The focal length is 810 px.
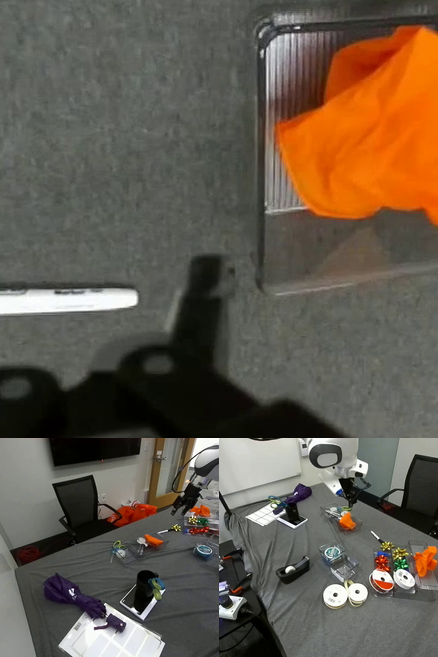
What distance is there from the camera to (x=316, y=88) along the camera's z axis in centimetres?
38.0

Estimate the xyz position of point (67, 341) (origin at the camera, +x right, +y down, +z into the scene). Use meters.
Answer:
(-0.079, 0.065, 0.439)

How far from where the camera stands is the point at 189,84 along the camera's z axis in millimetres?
377

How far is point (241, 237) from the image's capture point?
0.427 m

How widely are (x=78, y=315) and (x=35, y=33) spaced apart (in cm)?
15.2

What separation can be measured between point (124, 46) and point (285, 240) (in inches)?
4.71

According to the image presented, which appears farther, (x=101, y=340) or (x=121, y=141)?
(x=101, y=340)

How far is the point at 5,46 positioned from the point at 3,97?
2.3cm

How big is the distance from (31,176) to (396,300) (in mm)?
219

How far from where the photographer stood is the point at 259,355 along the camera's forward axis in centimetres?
47.2

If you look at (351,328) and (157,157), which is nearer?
(157,157)

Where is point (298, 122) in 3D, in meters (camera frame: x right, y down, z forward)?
(0.036, -0.044, 0.361)

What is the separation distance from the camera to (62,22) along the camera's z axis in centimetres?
35.2

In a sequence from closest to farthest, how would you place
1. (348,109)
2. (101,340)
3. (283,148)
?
(348,109), (283,148), (101,340)

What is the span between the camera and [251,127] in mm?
394

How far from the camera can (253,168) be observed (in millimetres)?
401

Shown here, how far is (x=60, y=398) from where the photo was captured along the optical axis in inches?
4.37

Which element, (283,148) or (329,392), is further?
(329,392)

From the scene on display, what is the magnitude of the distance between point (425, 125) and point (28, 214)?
19.1cm

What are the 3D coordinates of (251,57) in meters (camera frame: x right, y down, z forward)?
(0.015, -0.075, 0.375)

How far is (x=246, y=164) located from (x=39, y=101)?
0.103 meters

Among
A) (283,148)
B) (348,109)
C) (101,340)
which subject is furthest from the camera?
(101,340)

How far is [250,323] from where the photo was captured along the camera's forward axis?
0.457 meters
